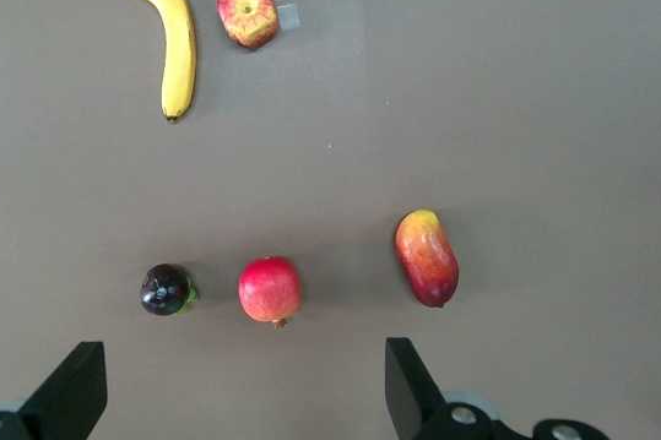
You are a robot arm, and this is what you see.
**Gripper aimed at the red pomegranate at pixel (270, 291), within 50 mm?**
No

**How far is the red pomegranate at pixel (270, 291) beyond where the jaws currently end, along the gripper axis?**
38.5 cm

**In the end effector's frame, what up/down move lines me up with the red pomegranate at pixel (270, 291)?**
11.3 cm down

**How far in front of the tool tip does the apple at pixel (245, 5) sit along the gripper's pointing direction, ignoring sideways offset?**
38.0 cm

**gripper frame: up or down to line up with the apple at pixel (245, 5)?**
Up

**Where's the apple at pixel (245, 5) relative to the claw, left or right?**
Left

